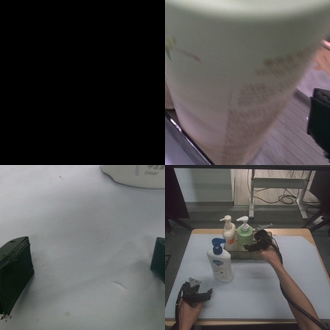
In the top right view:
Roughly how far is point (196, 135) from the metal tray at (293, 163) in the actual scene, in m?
Approximately 0.123 meters
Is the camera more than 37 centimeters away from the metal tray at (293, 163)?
No
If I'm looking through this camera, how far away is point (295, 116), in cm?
Approximately 24.9 centimeters
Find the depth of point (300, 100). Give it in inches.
Approximately 10.3 inches
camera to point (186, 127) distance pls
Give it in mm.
Approximately 135 millimeters
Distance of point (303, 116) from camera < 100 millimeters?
No
